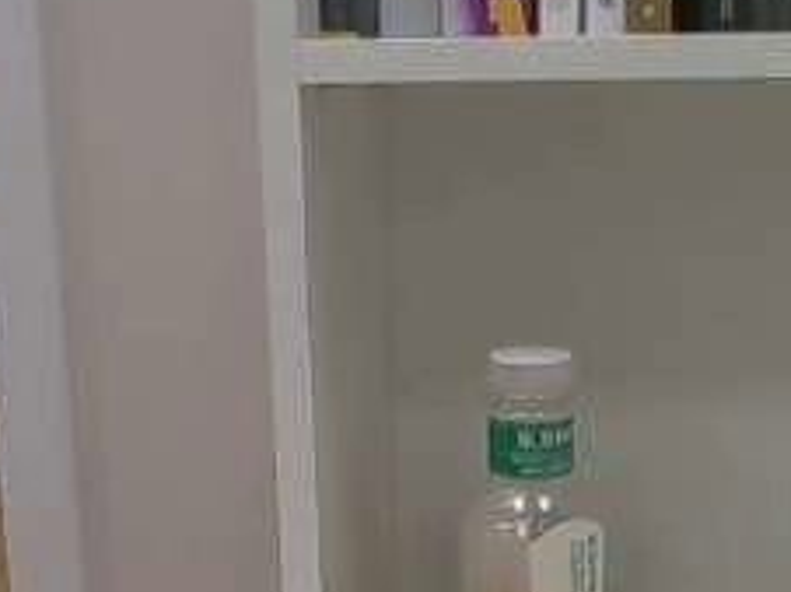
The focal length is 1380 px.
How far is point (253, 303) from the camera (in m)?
0.863
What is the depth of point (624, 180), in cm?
82.0
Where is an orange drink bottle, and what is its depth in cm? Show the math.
Location: (530, 565)
Endpoints: (460, 562), (607, 562)
Size in the image = 607 - 460 = 147 px
Actual size ≈ 7.0 cm
Distance = focal length · actual size / size in the image = 1380 · 7.0 / 147 = 65.7 cm
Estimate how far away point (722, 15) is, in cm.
61.0
